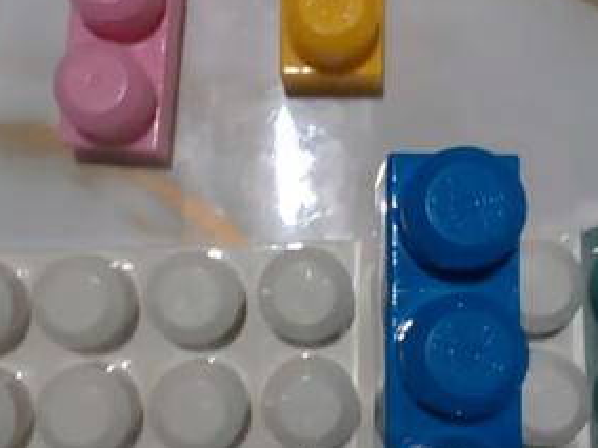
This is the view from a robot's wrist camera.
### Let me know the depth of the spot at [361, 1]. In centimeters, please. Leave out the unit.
27.1

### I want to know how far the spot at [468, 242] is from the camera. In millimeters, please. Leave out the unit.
196

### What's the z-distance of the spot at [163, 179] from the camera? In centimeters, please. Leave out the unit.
30.8

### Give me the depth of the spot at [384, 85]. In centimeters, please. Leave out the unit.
30.8

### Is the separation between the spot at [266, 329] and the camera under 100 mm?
No.

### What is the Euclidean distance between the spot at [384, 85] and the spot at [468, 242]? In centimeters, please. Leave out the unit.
12.3

